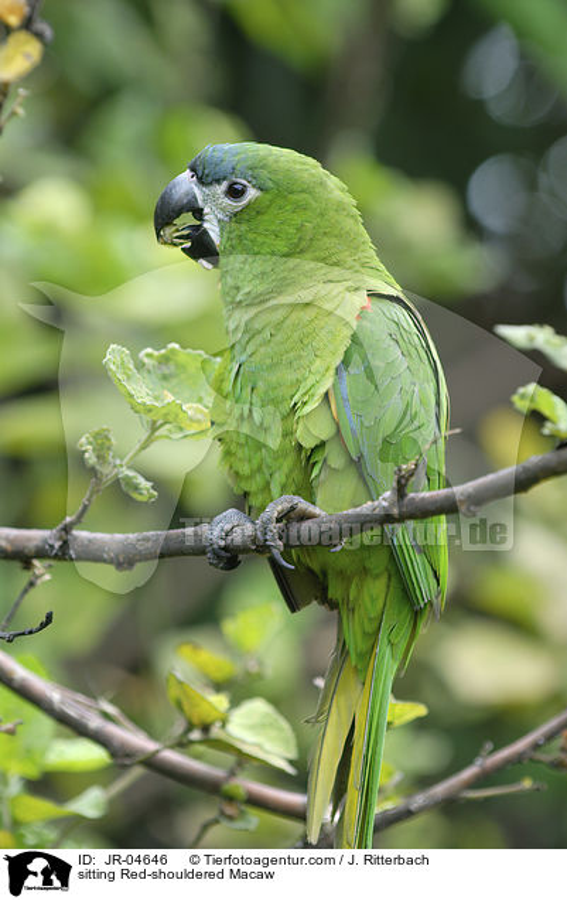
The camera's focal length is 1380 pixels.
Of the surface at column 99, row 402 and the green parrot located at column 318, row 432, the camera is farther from the surface at column 99, row 402.
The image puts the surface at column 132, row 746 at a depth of 630 mm.
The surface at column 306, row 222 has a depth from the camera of 593 mm.
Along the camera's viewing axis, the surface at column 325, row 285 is 586 mm out.
